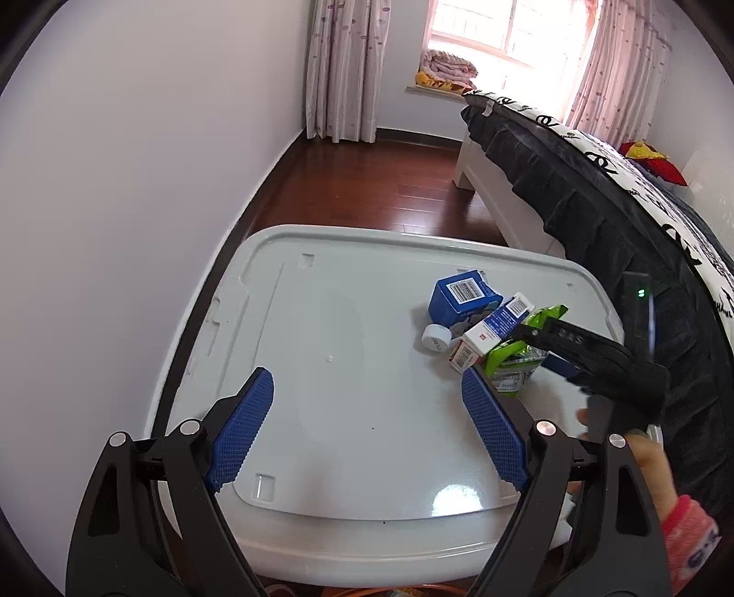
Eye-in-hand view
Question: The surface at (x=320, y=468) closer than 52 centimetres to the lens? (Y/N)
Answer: Y

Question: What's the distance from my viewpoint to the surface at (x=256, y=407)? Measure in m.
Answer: 0.094 metres, roughly.

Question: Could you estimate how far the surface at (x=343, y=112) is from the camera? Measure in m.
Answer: Approximately 1.523 metres.

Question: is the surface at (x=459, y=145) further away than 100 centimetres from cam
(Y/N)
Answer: Y

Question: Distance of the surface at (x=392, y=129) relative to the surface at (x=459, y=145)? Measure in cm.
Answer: ~53.7 centimetres

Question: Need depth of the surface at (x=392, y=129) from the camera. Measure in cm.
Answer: Its depth is about 173.5 centimetres.

